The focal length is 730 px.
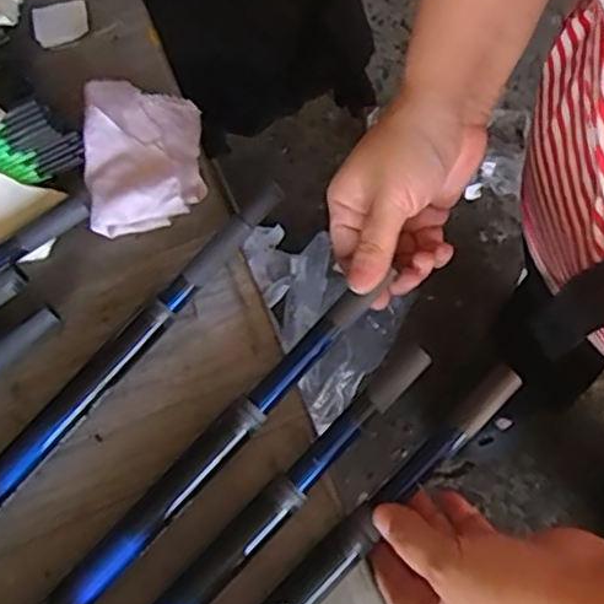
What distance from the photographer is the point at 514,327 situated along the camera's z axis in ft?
3.44

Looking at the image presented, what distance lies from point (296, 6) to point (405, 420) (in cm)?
67.2

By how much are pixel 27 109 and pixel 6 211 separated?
5.9cm

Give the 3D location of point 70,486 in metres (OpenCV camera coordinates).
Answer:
(-0.121, 0.096, 0.404)

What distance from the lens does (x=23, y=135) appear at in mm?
414

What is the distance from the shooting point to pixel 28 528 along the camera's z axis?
40.0 centimetres

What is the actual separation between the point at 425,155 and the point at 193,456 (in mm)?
193

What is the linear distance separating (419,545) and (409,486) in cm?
4.8

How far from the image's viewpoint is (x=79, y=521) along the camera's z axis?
1.306ft

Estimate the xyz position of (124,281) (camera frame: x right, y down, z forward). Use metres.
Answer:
(-0.102, -0.013, 0.428)

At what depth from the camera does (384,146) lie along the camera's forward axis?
37.2 centimetres

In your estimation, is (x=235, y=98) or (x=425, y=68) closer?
(x=425, y=68)

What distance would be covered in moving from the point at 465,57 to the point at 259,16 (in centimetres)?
47.7

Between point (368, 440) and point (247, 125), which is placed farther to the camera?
point (368, 440)

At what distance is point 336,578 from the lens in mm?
363

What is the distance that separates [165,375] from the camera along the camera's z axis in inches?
16.13

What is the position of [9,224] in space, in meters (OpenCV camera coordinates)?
(-0.166, -0.046, 0.422)

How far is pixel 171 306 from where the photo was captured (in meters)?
0.40

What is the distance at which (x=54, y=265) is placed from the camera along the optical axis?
43.3cm

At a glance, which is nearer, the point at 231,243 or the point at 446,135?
the point at 446,135

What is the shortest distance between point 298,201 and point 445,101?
0.94 m

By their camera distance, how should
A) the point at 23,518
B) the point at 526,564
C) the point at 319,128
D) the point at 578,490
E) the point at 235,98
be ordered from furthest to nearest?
the point at 319,128
the point at 578,490
the point at 235,98
the point at 23,518
the point at 526,564

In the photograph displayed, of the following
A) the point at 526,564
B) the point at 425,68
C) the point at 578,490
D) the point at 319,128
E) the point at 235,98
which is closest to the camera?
the point at 526,564
